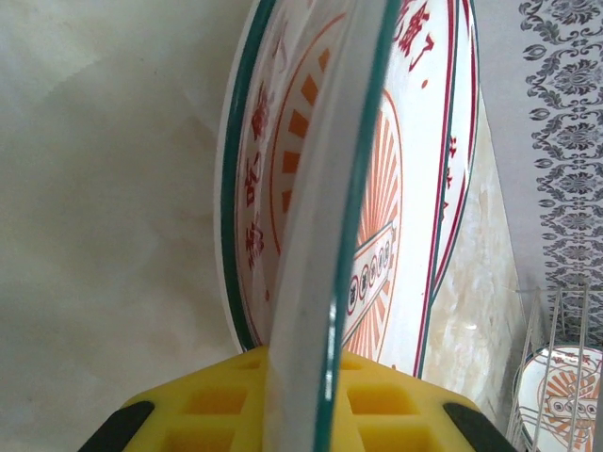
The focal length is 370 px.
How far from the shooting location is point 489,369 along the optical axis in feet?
1.436

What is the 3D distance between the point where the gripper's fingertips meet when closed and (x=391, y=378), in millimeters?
28

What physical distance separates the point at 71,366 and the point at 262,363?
0.172 feet

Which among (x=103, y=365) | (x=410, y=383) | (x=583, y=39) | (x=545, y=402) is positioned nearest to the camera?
(x=410, y=383)

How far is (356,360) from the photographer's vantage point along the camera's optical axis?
8.2 centimetres

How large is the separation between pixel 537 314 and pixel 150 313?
2.049 feet

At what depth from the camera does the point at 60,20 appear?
86 mm

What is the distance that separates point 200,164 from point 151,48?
0.035 metres

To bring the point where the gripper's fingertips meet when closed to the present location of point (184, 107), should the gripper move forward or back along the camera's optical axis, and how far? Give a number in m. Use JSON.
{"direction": "forward", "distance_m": 0.018}

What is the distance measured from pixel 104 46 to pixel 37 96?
0.85 inches

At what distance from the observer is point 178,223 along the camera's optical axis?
0.113 metres

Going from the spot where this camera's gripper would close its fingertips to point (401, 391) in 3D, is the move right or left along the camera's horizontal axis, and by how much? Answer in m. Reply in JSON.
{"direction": "right", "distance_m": 0.019}

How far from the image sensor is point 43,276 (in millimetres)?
88

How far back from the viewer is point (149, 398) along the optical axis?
0.214 feet

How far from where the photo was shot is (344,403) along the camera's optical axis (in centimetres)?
6.4

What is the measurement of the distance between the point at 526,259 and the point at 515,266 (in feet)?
0.071

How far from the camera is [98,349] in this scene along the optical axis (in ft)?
0.323

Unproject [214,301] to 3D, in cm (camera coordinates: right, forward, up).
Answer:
(-2.8, 12.6, -2.5)

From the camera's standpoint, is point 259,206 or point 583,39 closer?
point 259,206

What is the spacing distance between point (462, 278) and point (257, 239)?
0.289 m

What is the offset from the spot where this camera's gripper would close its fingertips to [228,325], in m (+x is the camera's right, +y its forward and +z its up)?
(-0.024, 0.037, 0.000)

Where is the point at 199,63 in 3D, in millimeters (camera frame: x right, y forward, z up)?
(-30, 115, 51)

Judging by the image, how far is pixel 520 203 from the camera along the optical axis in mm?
414

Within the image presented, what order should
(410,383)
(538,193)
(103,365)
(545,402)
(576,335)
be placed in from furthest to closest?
(576,335), (545,402), (538,193), (103,365), (410,383)

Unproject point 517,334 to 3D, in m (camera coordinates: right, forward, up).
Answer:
(0.338, 0.559, -0.161)

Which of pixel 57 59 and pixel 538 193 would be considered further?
pixel 538 193

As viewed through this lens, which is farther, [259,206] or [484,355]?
[484,355]
